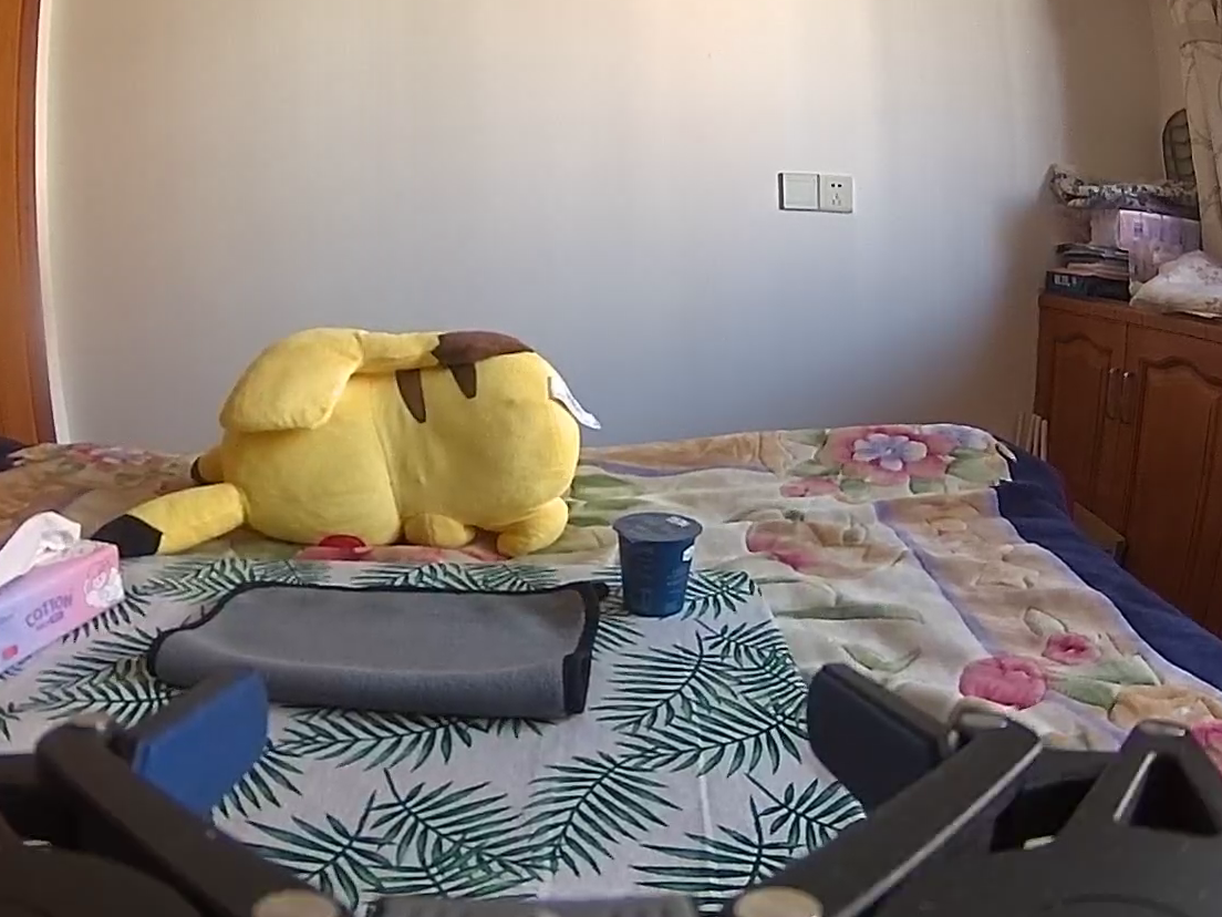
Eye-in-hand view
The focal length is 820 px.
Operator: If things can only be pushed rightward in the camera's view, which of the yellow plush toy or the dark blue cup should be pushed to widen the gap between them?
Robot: The dark blue cup
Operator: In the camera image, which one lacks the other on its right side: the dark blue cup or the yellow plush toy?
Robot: The dark blue cup
